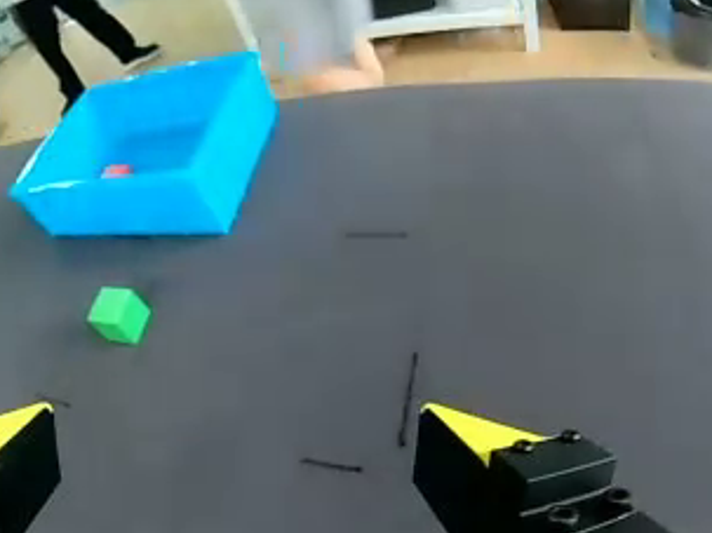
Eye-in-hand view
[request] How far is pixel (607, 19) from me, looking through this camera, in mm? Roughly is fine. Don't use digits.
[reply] one thousand five hundred ninety-four millimetres
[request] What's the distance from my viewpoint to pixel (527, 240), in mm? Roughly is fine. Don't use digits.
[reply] three hundred twenty-two millimetres
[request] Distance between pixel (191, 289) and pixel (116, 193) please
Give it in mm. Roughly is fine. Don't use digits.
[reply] one hundred one millimetres
